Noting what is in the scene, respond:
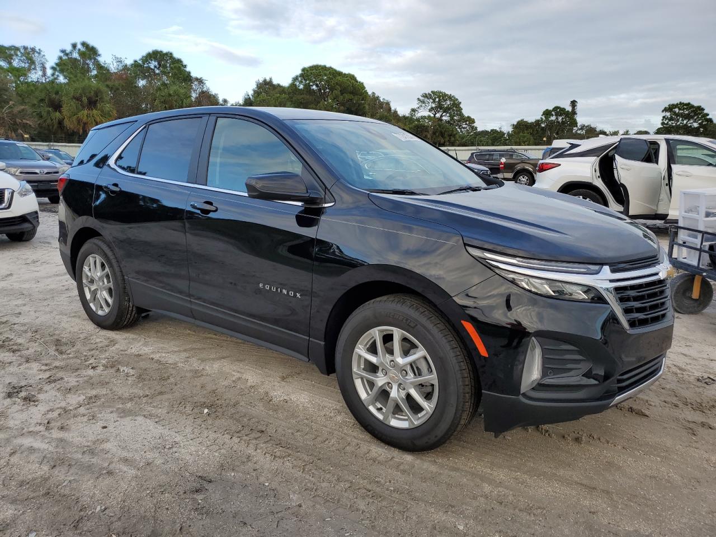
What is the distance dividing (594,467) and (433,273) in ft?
4.24

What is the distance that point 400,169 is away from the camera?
3484 mm

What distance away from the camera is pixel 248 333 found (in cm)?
349

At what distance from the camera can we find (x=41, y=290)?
6.10m

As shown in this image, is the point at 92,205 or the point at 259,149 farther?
the point at 92,205

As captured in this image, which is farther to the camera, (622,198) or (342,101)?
(342,101)

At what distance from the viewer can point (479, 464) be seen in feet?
9.15

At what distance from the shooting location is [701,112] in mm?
41688

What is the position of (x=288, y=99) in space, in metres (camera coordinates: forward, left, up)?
(70.12, 8.78, 21.43)

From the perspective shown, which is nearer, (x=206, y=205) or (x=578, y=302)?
(x=578, y=302)

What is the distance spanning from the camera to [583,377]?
2473 mm

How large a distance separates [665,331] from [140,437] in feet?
9.17

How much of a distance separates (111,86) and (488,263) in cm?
6870

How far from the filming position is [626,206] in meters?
9.47

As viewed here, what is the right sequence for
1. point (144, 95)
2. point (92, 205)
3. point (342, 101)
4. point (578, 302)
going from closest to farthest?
point (578, 302), point (92, 205), point (144, 95), point (342, 101)

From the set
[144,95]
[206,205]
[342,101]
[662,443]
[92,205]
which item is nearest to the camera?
[662,443]

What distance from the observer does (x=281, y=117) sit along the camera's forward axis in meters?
3.48

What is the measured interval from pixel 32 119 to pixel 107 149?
1922 inches

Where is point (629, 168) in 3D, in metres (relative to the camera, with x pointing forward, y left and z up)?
(9.50, -4.67, 1.72)

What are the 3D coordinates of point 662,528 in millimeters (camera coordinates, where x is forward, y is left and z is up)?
(2312, -1276, -1089)

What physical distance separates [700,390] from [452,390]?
2.15m

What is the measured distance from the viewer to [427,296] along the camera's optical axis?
2.63 metres

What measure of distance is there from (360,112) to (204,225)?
235 ft
